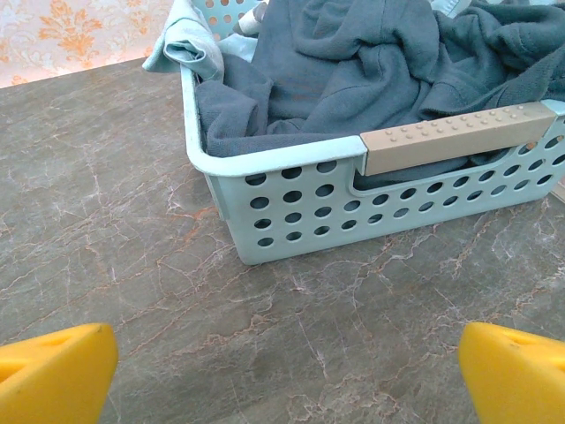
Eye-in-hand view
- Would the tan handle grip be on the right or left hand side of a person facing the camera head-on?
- left
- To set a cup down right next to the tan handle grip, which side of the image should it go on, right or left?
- right
